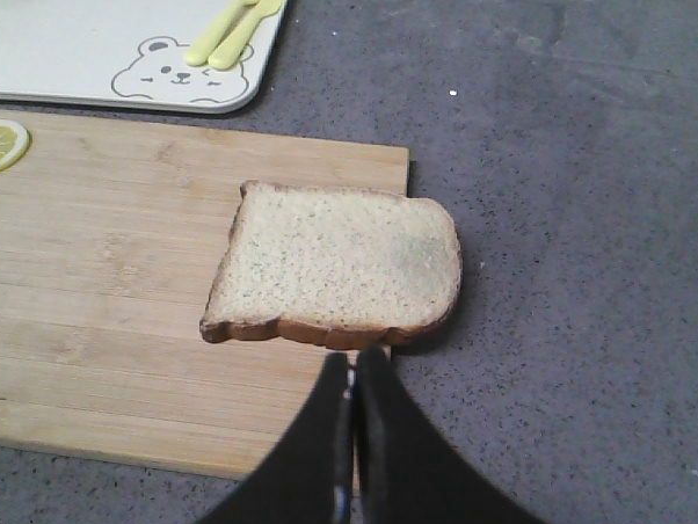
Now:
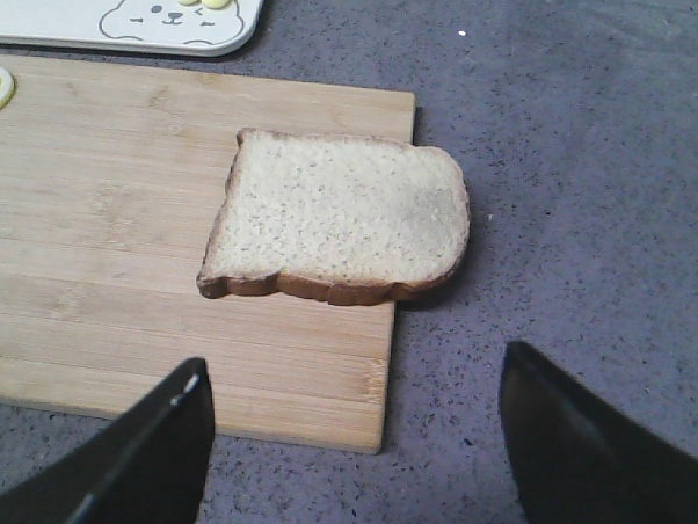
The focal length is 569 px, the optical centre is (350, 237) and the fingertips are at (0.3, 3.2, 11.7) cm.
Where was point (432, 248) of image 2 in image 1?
[426, 294]
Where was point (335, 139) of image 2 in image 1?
[333, 191]
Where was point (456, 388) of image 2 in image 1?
[450, 432]
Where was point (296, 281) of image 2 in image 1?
[295, 325]
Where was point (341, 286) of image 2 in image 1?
[338, 331]
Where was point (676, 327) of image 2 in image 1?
[663, 371]
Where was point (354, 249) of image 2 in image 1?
[351, 295]
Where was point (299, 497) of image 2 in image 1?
out of view
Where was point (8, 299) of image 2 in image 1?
[17, 344]
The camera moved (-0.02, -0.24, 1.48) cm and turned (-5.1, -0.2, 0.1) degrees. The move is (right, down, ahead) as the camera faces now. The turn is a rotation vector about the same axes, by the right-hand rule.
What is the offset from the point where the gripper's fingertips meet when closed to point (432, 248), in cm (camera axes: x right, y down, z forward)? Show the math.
In image 1: (426, 294)
Lens distortion: small
With the camera's turn undone = (426, 294) rotated by (5.1, 0.2, -0.1) degrees = (428, 243)
Shift in y = 243 - 248 = -5 px, too small to triangulate
Estimated depth ≈ 29.9 cm
Right of the camera = (x - centre x) × depth / focal length = (432 - 350) × 29.9 / 569 = 4.3 cm
Down from the camera = (y - centre y) × depth / focal length = (248 - 237) × 29.9 / 569 = 0.6 cm
From the fingertips = (right, down, depth) - fingertips = (4.3, 0.6, 29.9) - (0.3, 3.2, 11.7) = (4.0, -2.6, 18.2) cm
Would closing now pinch that exact spot? no
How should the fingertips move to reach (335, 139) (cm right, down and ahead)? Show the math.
In image 1: (333, 191)
Lens distortion: small
With the camera's turn undone = (333, 191) rotated by (5.1, 0.2, -0.1) degrees = (335, 140)
Shift in y = 140 - 139 = 1 px, too small to triangulate
Estimated depth ≈ 34.4 cm
Right of the camera = (x - centre x) × depth / focal length = (335 - 350) × 34.4 / 569 = -0.9 cm
Down from the camera = (y - centre y) × depth / focal length = (139 - 237) × 34.4 / 569 = -5.9 cm
From the fingertips = (right, down, depth) - fingertips = (-0.9, -5.9, 34.4) - (0.3, 3.2, 11.7) = (-1.2, -9.1, 22.7) cm
Would closing now pinch that exact spot? no
